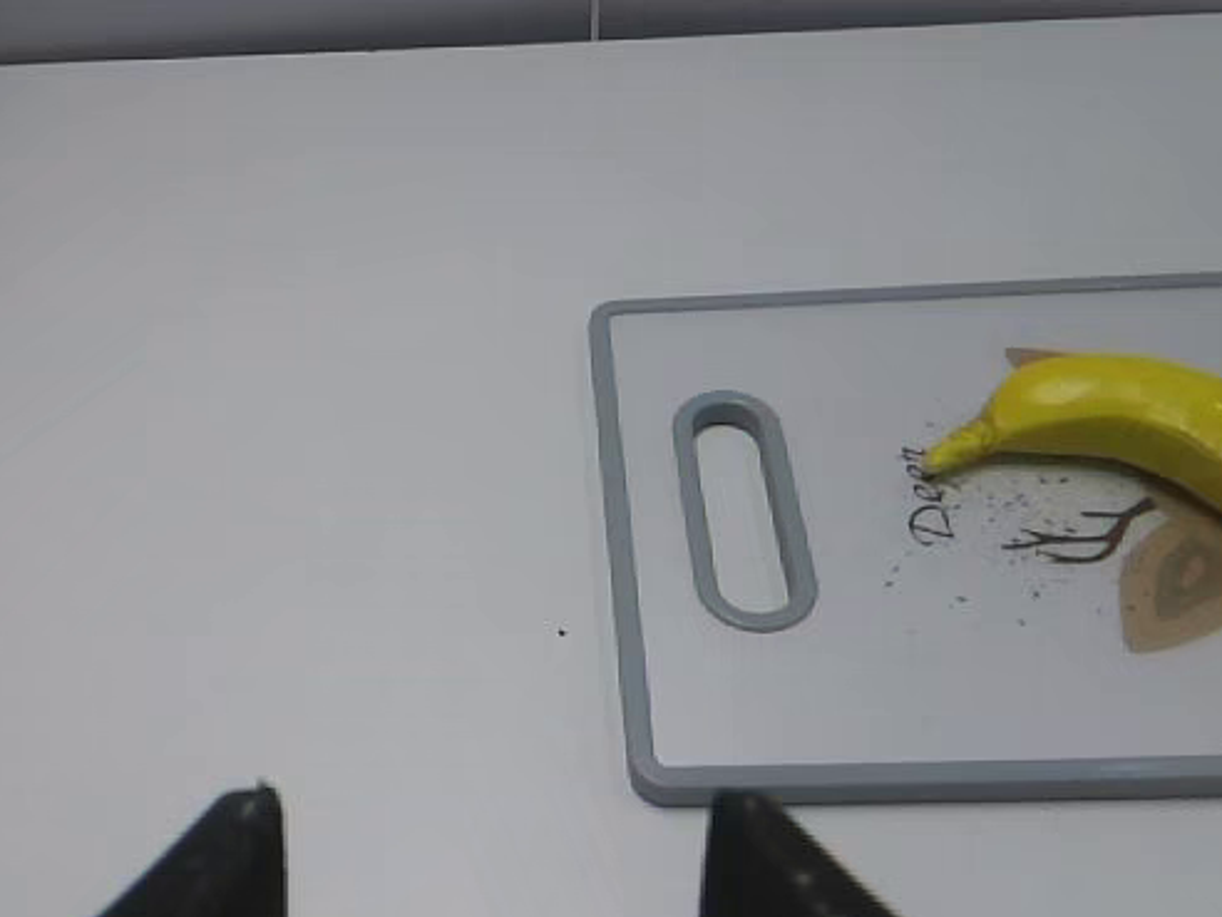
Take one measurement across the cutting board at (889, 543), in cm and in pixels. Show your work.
Real size ≈ 18.8 cm
Endpoints: (610, 551), (1173, 535)
Apparent size = √((1173 − 610)² + (551 − 535)²) = 563 px
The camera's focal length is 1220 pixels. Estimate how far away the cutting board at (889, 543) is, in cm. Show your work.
Depth = focal length × real size ÷ apparent size = 1220 × 18.8 ÷ 563 = 40.7 cm
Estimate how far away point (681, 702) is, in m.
0.384
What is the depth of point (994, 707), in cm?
37.7
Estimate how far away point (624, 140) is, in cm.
58.9
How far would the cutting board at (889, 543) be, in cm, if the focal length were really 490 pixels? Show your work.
Depth = focal length × real size ÷ apparent size = 490 × 18.8 ÷ 563 = 16.4 cm
